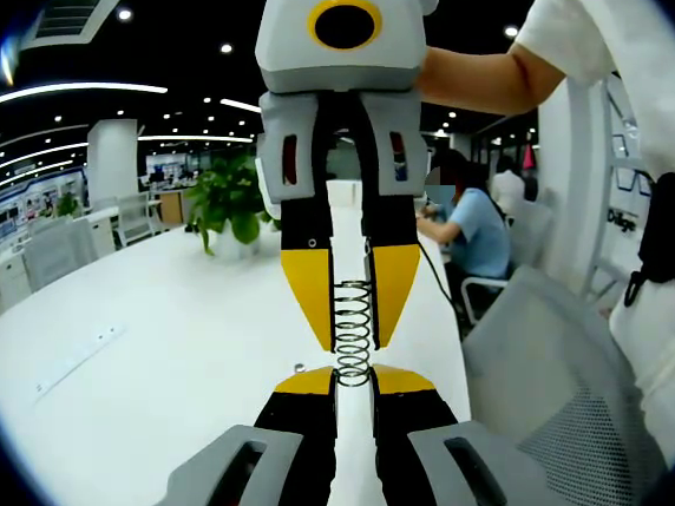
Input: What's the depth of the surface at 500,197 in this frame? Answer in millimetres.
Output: It's about 1989 mm away.
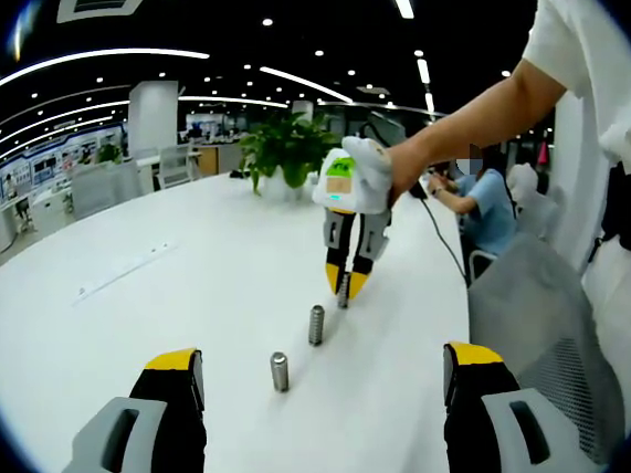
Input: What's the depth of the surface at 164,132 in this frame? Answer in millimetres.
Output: It's about 4333 mm away.
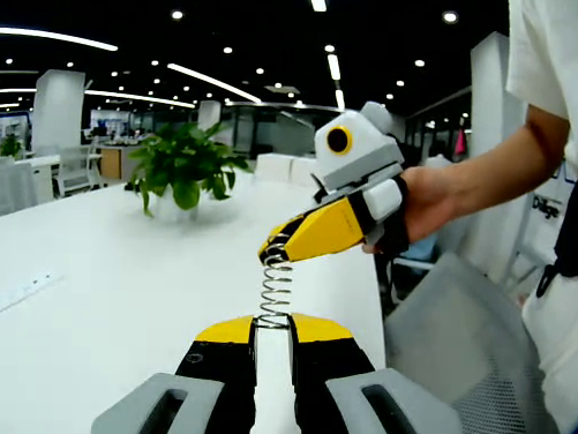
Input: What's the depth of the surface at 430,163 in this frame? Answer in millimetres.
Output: It's about 2184 mm away.
